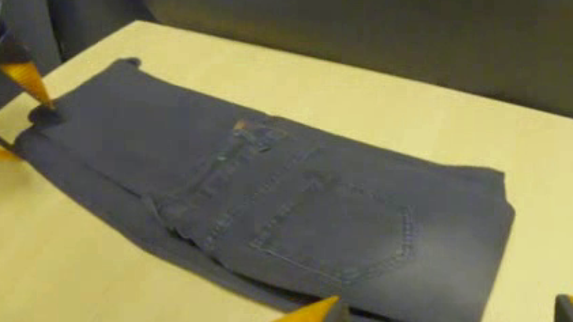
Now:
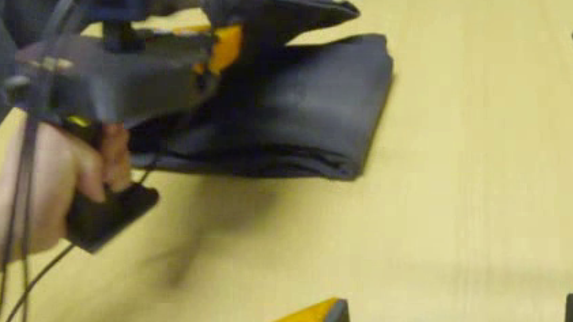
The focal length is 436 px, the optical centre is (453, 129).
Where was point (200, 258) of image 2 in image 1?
out of view
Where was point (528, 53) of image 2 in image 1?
out of view
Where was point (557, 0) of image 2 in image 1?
out of view
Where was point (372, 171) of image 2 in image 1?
out of view
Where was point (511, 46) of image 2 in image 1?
out of view
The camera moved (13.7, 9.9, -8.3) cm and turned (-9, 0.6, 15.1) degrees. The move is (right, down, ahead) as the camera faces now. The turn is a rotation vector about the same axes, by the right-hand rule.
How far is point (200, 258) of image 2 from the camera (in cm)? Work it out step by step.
Match in image 1: out of view, so can't triangulate
Depth by eye ≈ 34.3 cm
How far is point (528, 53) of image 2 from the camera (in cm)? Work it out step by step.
Match in image 1: out of view, so can't triangulate
Depth by eye ≈ 54.5 cm
